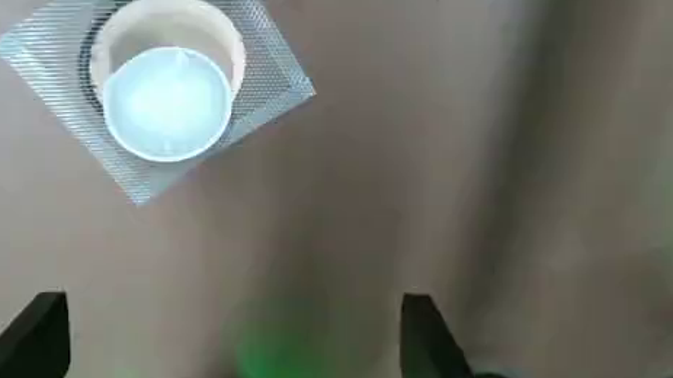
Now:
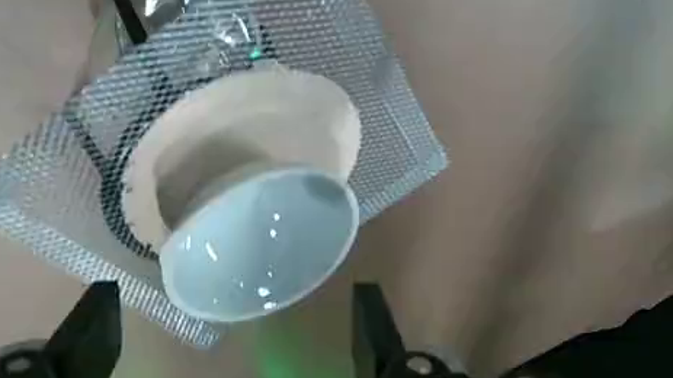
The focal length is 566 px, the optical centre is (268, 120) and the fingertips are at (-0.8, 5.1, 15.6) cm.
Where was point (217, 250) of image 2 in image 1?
[137, 99]
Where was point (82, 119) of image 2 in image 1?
[71, 7]
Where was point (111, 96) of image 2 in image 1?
out of view
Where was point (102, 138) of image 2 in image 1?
[82, 22]
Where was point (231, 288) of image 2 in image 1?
[146, 133]
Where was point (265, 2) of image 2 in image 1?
out of view
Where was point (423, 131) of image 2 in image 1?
[291, 61]
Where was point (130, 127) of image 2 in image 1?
[98, 17]
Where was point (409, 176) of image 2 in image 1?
[285, 95]
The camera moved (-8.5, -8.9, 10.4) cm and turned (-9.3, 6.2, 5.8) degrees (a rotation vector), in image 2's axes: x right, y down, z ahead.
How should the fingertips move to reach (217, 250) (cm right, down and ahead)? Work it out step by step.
Same point in image 1: (137, 99)
Lens distortion: small
Corrected for the turn = (137, 99) rotated by (9.3, -6.2, -5.8) degrees = (61, 21)
Disparity in y = 21 − 250 = -229 px
Pixels from centre = 21 − 120 = -99 px
Depth = (focal length × move down − pixels from centre × move ahead) / disparity = (566 × (-8.9) − (-99) × 10.4) / (-229) = (-5037.4 − (-1029.6)) / (-229) = -4007.8 / (-229) = 17.5 cm
Right of the camera = (x − centre x) × depth / focal length = (217 − 268) × 17.5 / 566 = -1.6 cm
Down from the camera = (y − centre y) × depth / focal length = (250 − 120) × 17.5 / 566 = 4.0 cm
Offset = (right, down, depth) − fingertips = (-1.6, 4.0, 17.5) − (-0.8, 5.1, 15.6) = (-0.8, -1.1, 1.9) cm
Is that point where the fingertips would close? no
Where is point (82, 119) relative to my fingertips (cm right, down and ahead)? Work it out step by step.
Same point in image 1: (71, 7)
Lens distortion: small
Corrected for the turn = (71, 7) rotated by (9.3, -6.2, -5.8) degrees = (-28, -74)
Disparity in y = -74 − 119 = -193 px
Pixels from centre = -74 − 120 = -194 px
Depth = (focal length × move down − pixels from centre × move ahead) / disparity = (566 × (-8.9) − (-194) × 10.4) / (-193) = (-5037.4 − (-2017.6)) / (-193) = -3019.8 / (-193) = 15.6 cm
Right of the camera = (x − centre x) × depth / focal length = (82 − 268) × 15.6 / 566 = -5.1 cm
Down from the camera = (y − centre y) × depth / focal length = (119 − 120) × 15.6 / 566 = 0.0 cm
Offset = (right, down, depth) − fingertips = (-5.1, 0.0, 15.6) − (-0.8, 5.1, 15.6) = (-4.3, -5.1, 0.0) cm
Is that point where the fingertips would close? no
